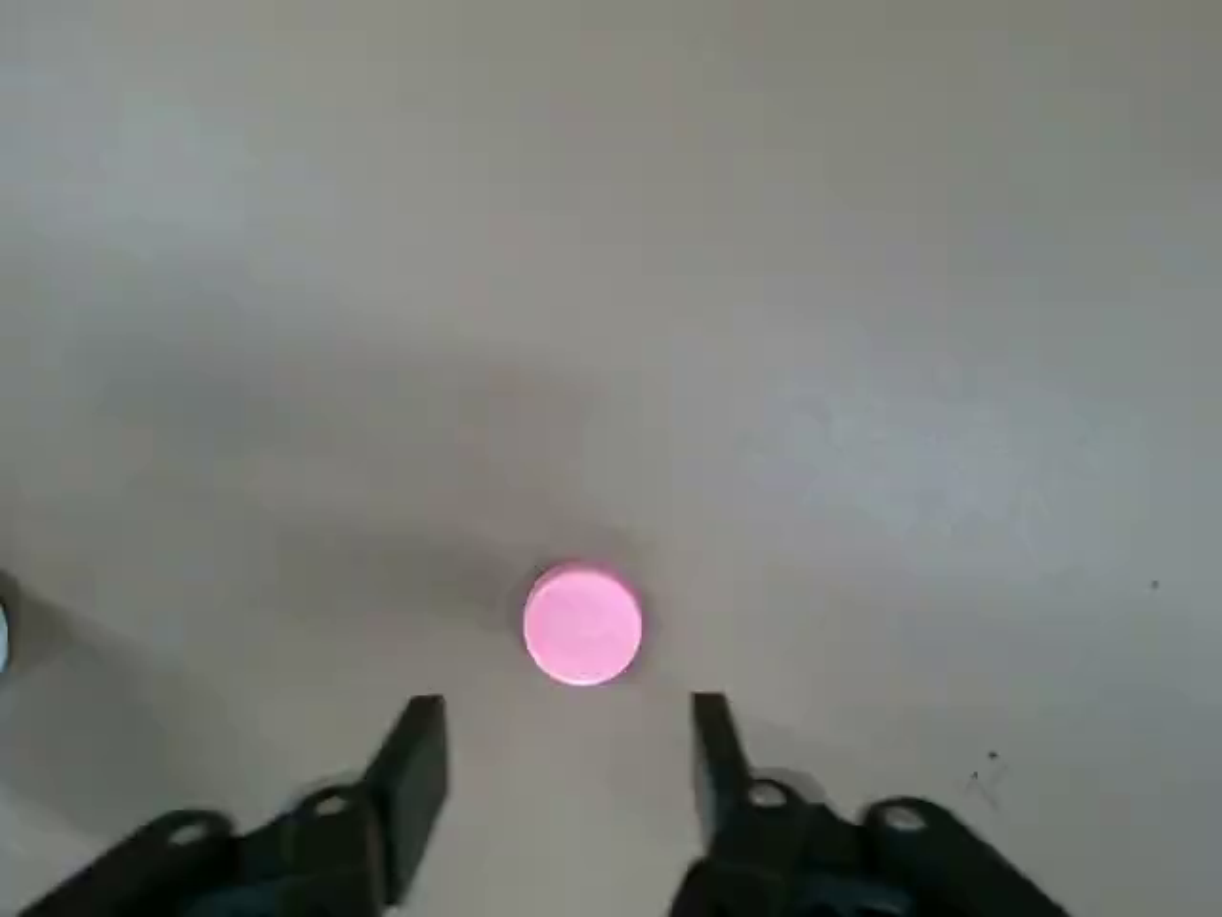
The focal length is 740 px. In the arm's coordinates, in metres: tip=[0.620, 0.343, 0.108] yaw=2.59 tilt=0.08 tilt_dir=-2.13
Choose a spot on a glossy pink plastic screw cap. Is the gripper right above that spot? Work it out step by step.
Glossy pink plastic screw cap: at (583, 612)
Spot straight below the gripper: (588, 618)
Error right in the image: about -0.002 m
Error up in the image: about 0.003 m
Image right, in the arm's axes = (cos(yaw), sin(yaw)) = (cos(2.59), sin(2.59)) = (-0.852, 0.524)
Image up, in the arm's axes = (-sin(yaw), cos(yaw)) = (-0.524, -0.852)
Move = error right * image right + error up * image up = -0.002 * (-0.852, 0.524) + 0.003 * (-0.524, -0.852) = (0.000, -0.004) m
Target = tip + move = (0.620, 0.343) + (0.000, -0.004) = (0.620, 0.339) m
Distance to move = sqrt(0.000^2 + (-0.004)^2) = 0.004 m
Lined up (within 0.02 m)? 0.004 < 0.02, so yes
